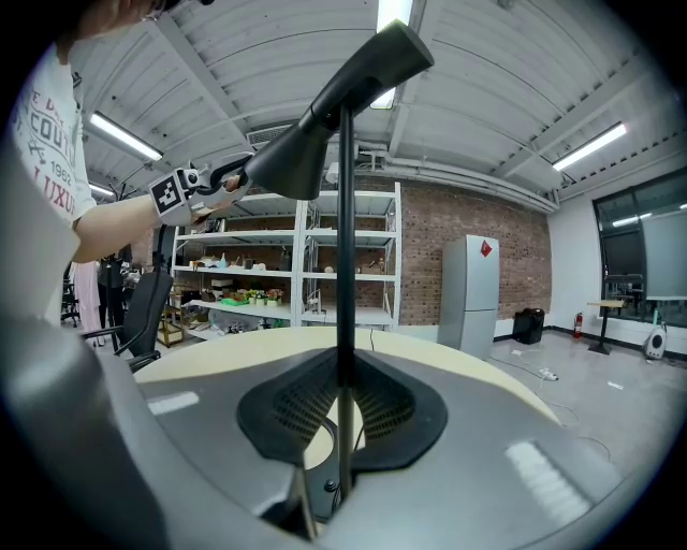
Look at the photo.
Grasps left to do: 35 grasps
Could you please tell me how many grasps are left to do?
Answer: 35 grasps
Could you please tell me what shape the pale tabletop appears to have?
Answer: Rounded, with a curved edge
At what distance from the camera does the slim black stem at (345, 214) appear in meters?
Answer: around 0.10 meters
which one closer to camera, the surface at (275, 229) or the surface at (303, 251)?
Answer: the surface at (303, 251)
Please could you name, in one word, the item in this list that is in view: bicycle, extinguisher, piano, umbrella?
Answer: Extinguisher
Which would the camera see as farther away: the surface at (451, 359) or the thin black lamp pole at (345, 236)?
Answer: the surface at (451, 359)
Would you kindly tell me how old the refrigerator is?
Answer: Can't tell from the photo
